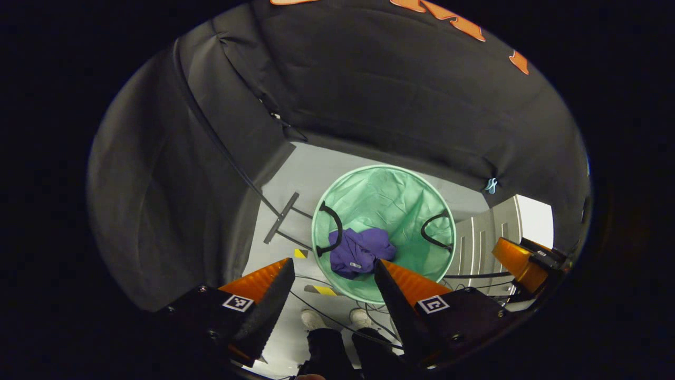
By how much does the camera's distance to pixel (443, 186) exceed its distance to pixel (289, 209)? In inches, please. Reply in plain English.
The gap is 5.6 in.
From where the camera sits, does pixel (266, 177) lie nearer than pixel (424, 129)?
no
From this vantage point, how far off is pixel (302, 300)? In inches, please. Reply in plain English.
It's roughly 26.9 in from the lens.
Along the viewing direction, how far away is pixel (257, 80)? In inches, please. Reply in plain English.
22.4 in from the camera.
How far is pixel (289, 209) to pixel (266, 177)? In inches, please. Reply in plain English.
Around 11.1 in, point to point.
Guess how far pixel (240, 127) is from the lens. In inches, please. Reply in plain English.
About 26.8 in from the camera.
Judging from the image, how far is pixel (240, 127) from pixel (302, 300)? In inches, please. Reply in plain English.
40.7 in
